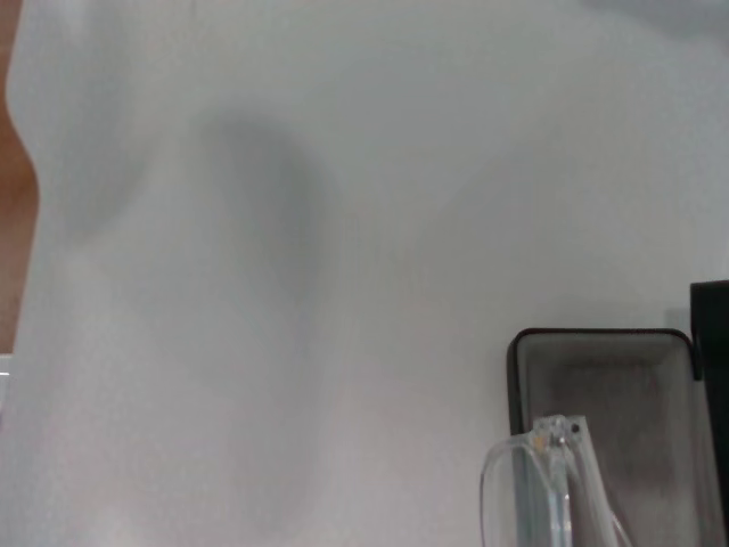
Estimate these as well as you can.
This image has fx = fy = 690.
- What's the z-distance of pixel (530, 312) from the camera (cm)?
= 28.5
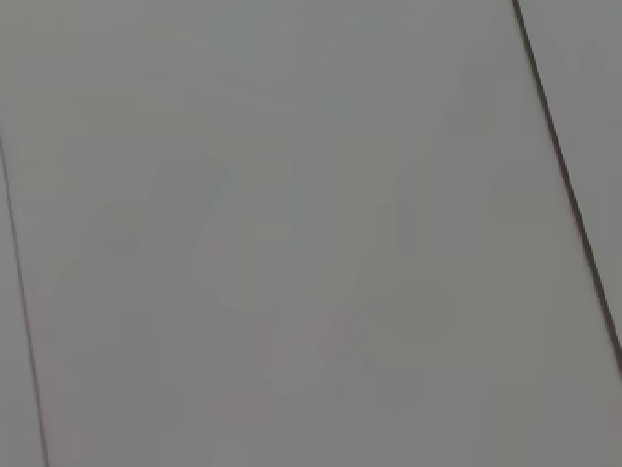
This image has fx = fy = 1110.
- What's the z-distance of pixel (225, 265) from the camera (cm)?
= 66.9
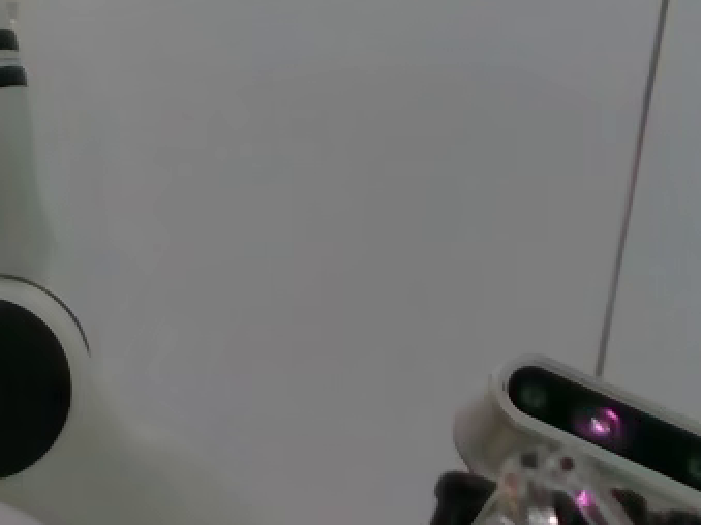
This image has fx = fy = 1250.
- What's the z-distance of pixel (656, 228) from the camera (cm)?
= 65.7
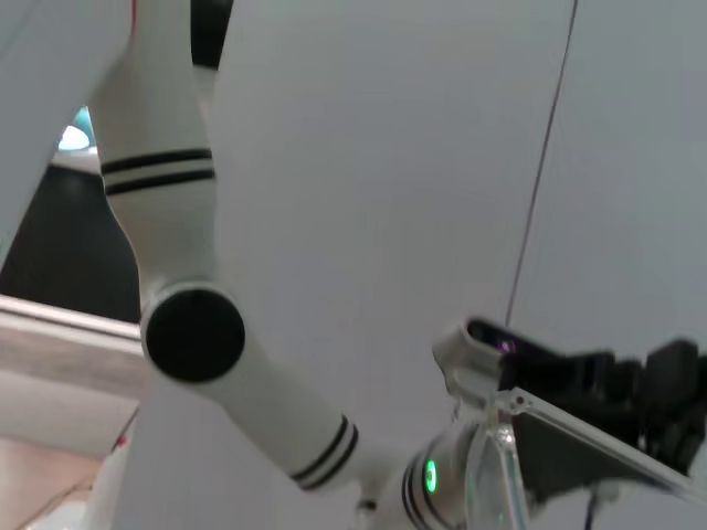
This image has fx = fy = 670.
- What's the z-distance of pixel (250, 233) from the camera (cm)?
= 64.5
